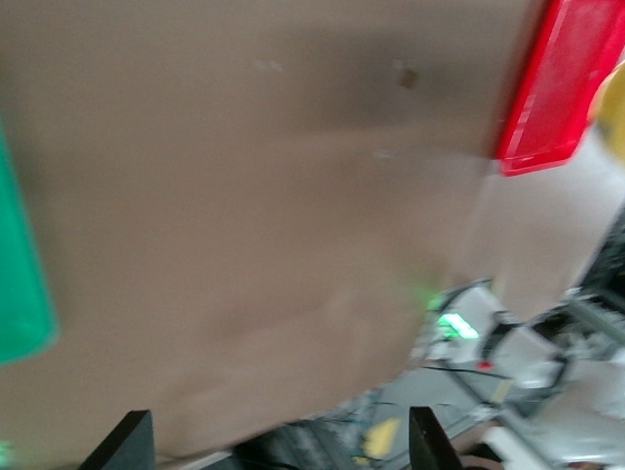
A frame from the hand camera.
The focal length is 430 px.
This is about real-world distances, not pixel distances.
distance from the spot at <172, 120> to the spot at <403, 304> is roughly 64.6 cm
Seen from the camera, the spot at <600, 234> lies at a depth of 140.2 cm.
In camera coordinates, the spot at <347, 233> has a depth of 72.8 cm.
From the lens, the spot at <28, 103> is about 39.9 cm away.
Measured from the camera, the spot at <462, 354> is 103.9 cm away.
